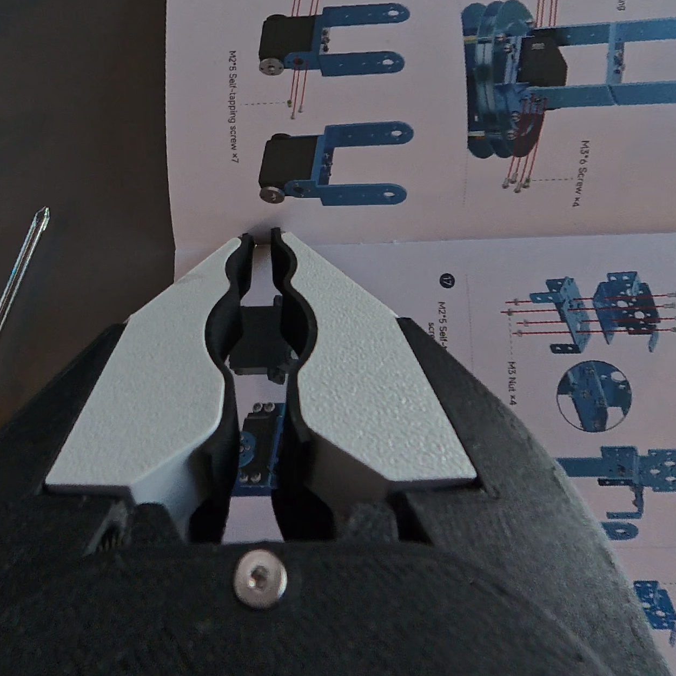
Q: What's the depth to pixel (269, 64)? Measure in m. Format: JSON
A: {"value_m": 0.135}
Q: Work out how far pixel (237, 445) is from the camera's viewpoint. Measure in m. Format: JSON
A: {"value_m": 0.149}
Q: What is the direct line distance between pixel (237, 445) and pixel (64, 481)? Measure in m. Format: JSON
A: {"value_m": 0.089}
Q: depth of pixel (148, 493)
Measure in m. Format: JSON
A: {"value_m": 0.064}
